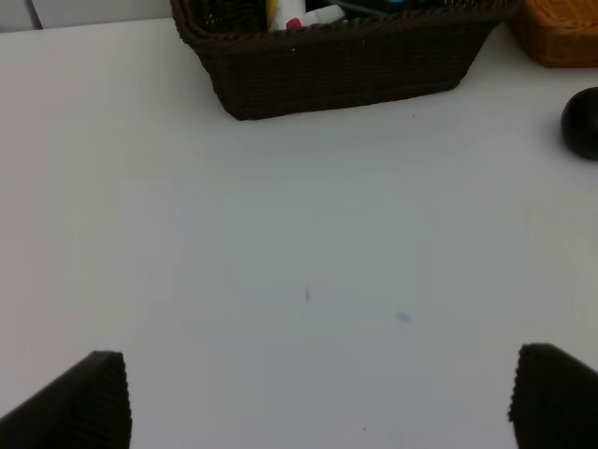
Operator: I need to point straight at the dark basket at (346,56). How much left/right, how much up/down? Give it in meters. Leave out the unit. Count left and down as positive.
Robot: (-0.035, -0.019)
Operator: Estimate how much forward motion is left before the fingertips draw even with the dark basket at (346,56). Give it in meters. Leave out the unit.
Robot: 0.411
